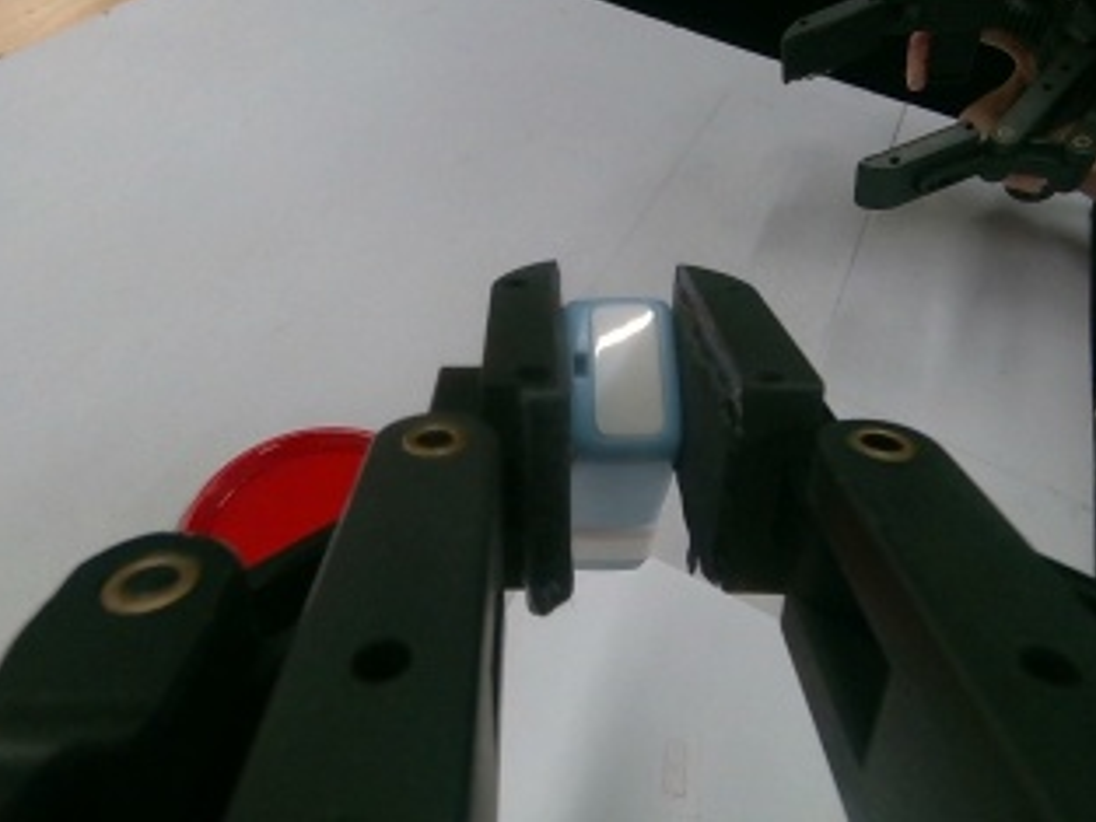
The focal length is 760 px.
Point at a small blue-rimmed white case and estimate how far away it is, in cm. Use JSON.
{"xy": [628, 411], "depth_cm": 10.4}
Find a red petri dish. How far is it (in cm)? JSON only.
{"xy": [278, 494], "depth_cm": 21.3}
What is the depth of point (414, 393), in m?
0.260
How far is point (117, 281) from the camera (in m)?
0.274
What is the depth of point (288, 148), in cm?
34.0
